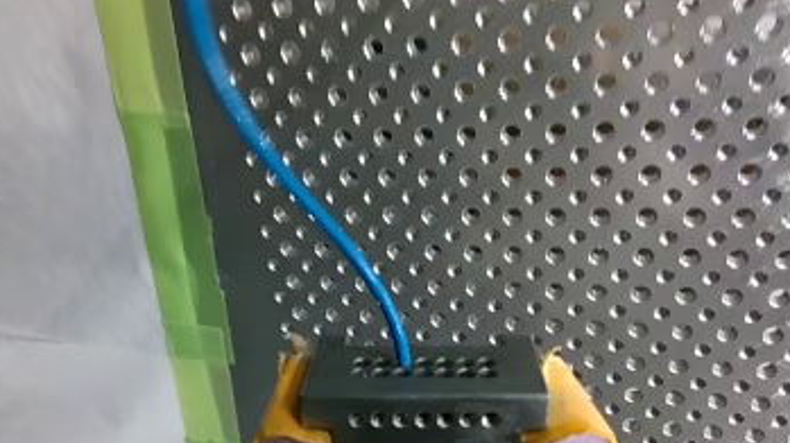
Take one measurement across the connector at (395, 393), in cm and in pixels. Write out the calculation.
True size: about 4.0 cm
Edge pixels: (304, 393), (546, 393)
Apparent size = 546 - 304 = 242 px
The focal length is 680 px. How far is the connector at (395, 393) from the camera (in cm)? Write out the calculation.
Depth = focal length * true size / apparent size = 680 * 4.0 / 242 = 11.2 cm
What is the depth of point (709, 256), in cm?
31.3
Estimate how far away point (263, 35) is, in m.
0.313
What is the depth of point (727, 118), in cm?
28.4
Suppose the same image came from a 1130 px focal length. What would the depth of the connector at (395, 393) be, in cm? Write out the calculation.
Depth = focal length * true size / apparent size = 1130 * 4.0 / 242 = 18.7 cm
